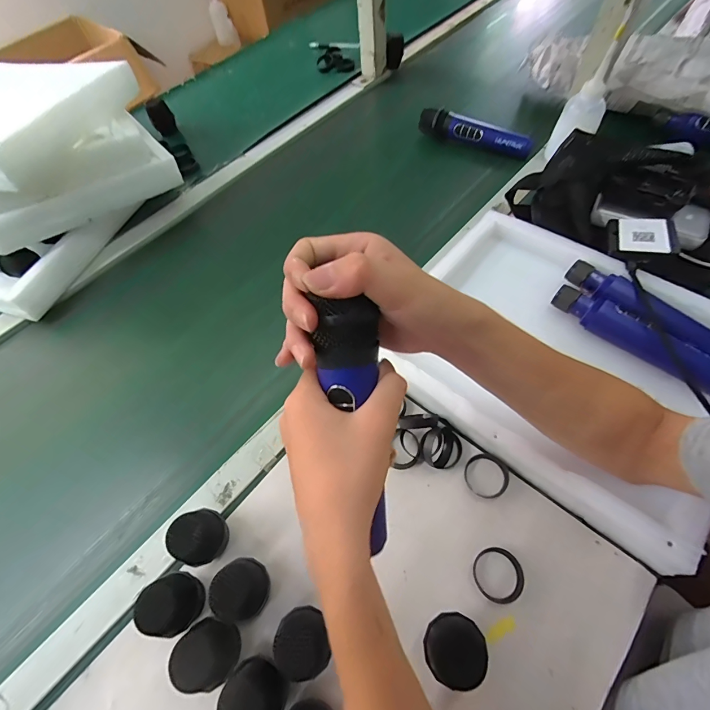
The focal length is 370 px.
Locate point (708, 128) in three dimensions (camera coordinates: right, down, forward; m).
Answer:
(0.564, -0.360, 0.592)

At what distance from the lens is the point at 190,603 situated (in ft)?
1.064

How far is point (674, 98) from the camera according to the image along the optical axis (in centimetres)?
60.3

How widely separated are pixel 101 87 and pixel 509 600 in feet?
2.767

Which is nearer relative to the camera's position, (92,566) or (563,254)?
(92,566)

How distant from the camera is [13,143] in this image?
0.474 meters

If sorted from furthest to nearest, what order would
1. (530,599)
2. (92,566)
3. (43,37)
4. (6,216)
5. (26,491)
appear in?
(43,37)
(6,216)
(26,491)
(92,566)
(530,599)

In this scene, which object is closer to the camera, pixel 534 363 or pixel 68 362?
pixel 534 363

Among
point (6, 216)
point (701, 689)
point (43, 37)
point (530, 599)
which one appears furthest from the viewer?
point (43, 37)

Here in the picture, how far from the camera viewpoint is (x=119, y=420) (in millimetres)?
530

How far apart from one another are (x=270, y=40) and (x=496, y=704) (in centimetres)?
137.5

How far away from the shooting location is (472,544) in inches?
14.11

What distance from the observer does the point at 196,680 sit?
0.283m

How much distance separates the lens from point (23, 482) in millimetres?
457

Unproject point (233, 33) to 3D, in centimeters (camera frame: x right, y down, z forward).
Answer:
(-70.8, -188.3, 217.3)

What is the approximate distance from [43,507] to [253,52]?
111.3 cm

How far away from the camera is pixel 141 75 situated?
176.7 centimetres

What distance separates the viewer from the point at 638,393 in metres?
0.318

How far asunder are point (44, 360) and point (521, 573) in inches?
26.32

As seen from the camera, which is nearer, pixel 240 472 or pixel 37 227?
pixel 240 472

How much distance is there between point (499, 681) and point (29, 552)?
495 millimetres

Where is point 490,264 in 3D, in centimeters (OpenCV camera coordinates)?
(18.2, -12.2, 49.9)

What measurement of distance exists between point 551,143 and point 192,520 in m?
0.765
